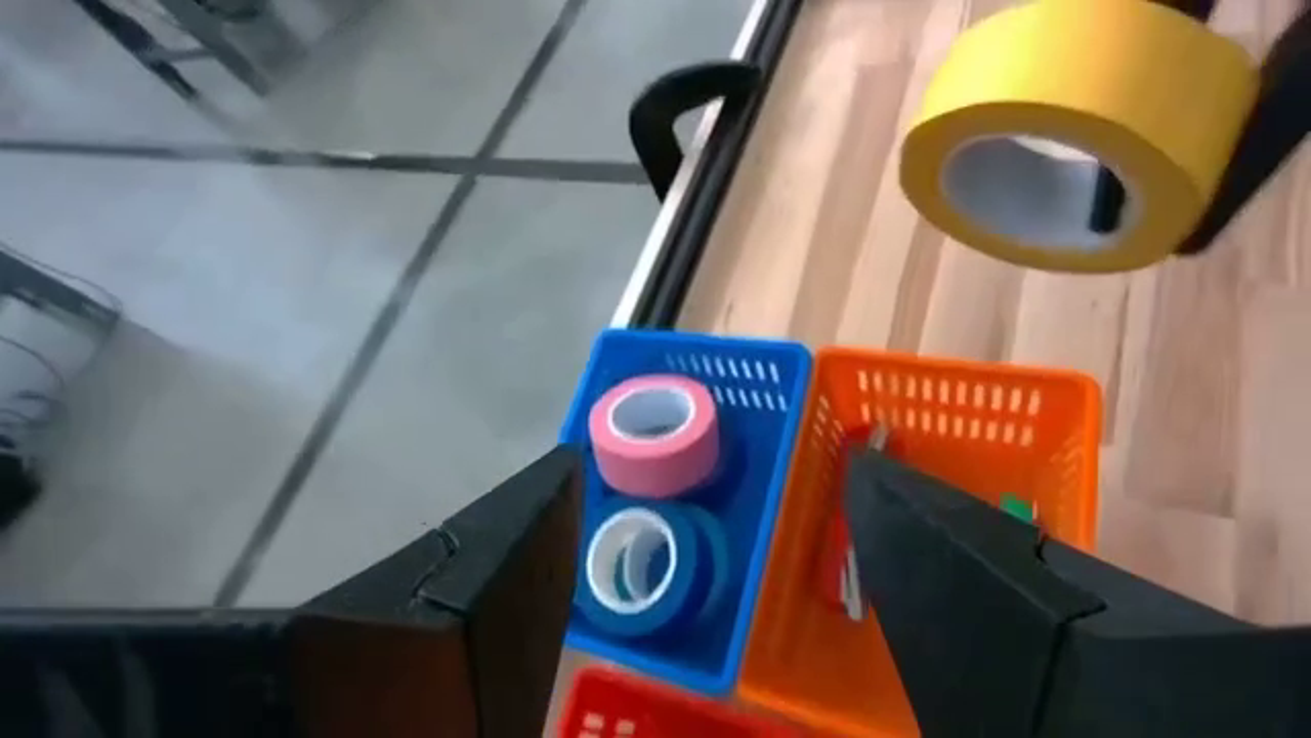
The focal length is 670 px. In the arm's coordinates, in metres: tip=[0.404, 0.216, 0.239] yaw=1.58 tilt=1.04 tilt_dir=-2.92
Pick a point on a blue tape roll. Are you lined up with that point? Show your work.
Blue tape roll: at (629, 558)
Spot straight below the gripper: (870, 717)
Gap right in the image ≈ -0.087 m
Gap up in the image ≈ 0.063 m
Image right, in the arm's axes = (cos(yaw), sin(yaw)) = (cos(1.58), sin(1.58)) = (-0.009, 1.000)
Image up, in the arm's axes = (-sin(yaw), cos(yaw)) = (-1.000, -0.009)
Move = gap right × image right + gap up × image up = -0.087 × (-0.009, 1.000) + 0.063 × (-1.000, -0.009) = (-0.062, -0.088) m
Goal = tip + move = (0.404, 0.216) + (-0.062, -0.088) = (0.342, 0.128) m
Length of the move = √((-0.062)² + (-0.088)²) = 0.108 m
Lined up (within 0.02 m)? 0.108 ≥ 0.02, so no
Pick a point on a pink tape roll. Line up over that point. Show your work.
Pink tape roll: at (656, 427)
Spot straight below the gripper: (870, 717)
Gap right in the image ≈ -0.074 m
Gap up in the image ≈ 0.129 m
Image right, in the arm's axes = (cos(yaw), sin(yaw)) = (cos(1.58), sin(1.58)) = (-0.009, 1.000)
Image up, in the arm's axes = (-sin(yaw), cos(yaw)) = (-1.000, -0.009)
Move = gap right × image right + gap up × image up = -0.074 × (-0.009, 1.000) + 0.129 × (-1.000, -0.009) = (-0.128, -0.075) m
Goal = tip + move = (0.404, 0.216) + (-0.128, -0.075) = (0.276, 0.141) m
Length of the move = √((-0.128)² + (-0.075)²) = 0.148 m
Already lined up (within 0.02 m)? 0.148 ≥ 0.02, so no
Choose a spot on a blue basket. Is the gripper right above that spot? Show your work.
Blue basket: at (769, 380)
Spot straight below the gripper: (870, 717)
Gap right in the image ≈ -0.017 m
Gap up in the image ≈ 0.146 m
Image right, in the arm's axes = (cos(yaw), sin(yaw)) = (cos(1.58), sin(1.58)) = (-0.009, 1.000)
Image up, in the arm's axes = (-sin(yaw), cos(yaw)) = (-1.000, -0.009)
Move = gap right × image right + gap up × image up = -0.017 × (-0.009, 1.000) + 0.146 × (-1.000, -0.009) = (-0.146, -0.018) m
Goal = tip + move = (0.404, 0.216) + (-0.146, -0.018) = (0.258, 0.198) m
Length of the move = √((-0.146)² + (-0.018)²) = 0.147 m
Lined up (within 0.02 m)? 0.147 ≥ 0.02, so no
